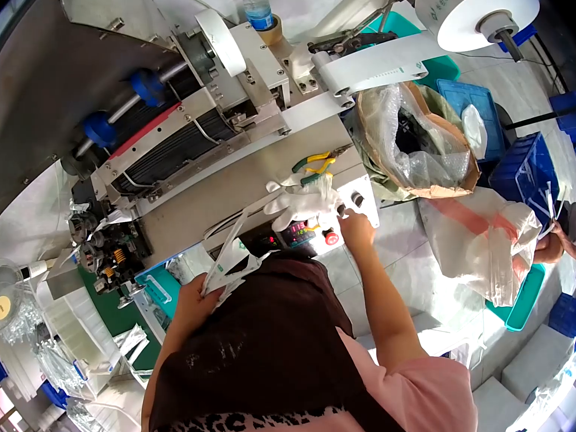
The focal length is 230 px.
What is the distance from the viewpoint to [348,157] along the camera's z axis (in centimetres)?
52.3

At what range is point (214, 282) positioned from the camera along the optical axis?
0.333 metres

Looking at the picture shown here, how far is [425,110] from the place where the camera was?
571 millimetres

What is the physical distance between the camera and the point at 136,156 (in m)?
0.331

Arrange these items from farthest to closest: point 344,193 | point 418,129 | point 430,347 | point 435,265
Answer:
point 435,265 → point 430,347 → point 418,129 → point 344,193

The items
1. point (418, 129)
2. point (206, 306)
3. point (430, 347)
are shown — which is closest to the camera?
point (206, 306)

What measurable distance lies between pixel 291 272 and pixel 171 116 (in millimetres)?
349

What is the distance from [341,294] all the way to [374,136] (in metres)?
0.813

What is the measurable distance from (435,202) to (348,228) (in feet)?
2.536

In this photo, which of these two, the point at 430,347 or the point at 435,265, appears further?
the point at 435,265

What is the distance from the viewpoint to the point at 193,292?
0.319m

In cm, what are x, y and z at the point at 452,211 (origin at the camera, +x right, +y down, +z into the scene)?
(74.4, -3.6, 85.2)

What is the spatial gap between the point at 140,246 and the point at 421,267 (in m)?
1.290

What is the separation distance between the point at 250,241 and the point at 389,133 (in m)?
0.480

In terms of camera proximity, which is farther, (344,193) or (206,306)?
(344,193)

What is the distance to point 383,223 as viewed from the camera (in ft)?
3.624

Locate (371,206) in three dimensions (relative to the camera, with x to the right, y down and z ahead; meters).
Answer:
(0.212, -0.026, 0.563)

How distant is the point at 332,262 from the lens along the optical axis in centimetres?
109.9

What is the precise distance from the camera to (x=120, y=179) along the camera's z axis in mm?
360

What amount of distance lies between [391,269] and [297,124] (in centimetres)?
90.5

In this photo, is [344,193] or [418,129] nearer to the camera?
[344,193]

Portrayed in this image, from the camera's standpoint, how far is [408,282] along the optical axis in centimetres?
105.4

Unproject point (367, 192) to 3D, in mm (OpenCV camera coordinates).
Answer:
(198, -60, 549)
